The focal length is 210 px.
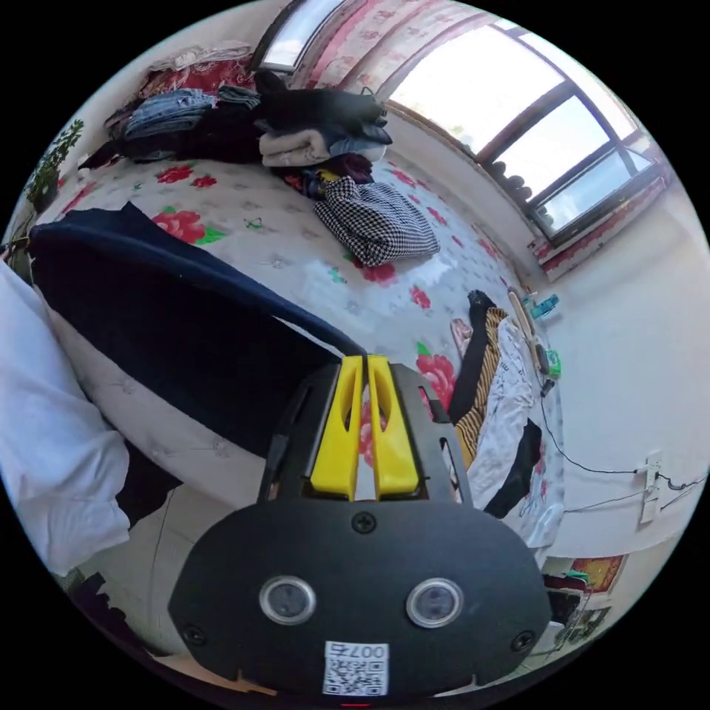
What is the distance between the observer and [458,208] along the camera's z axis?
117.9cm

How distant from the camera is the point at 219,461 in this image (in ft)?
0.791

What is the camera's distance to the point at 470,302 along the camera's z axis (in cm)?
69.2

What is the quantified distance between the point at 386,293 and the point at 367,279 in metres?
0.059

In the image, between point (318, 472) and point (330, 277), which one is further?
point (330, 277)

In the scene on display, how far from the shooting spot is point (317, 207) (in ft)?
1.553

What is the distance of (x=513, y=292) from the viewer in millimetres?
973

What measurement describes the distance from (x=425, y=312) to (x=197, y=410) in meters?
0.556

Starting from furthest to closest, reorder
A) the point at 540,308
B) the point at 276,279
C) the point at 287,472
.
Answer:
the point at 540,308
the point at 276,279
the point at 287,472

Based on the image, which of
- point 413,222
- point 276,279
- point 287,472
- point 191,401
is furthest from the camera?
point 413,222

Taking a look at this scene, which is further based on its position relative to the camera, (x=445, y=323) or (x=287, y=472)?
(x=445, y=323)

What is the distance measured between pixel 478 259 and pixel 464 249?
110mm

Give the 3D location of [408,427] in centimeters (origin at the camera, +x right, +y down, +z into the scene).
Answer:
(2.0, 2.5, 7.6)

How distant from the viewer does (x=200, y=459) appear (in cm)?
23.0

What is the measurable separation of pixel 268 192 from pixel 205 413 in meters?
0.599

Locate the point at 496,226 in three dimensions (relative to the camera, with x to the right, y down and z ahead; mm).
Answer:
(1108, -1072, 1217)

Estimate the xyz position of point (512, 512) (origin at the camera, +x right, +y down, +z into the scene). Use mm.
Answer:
(523, 504, 470)

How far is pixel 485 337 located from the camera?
1.978ft

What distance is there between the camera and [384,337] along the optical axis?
1.463 ft

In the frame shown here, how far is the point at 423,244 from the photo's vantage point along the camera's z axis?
1.771ft

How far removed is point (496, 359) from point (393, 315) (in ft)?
1.204

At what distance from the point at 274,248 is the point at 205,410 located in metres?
0.352
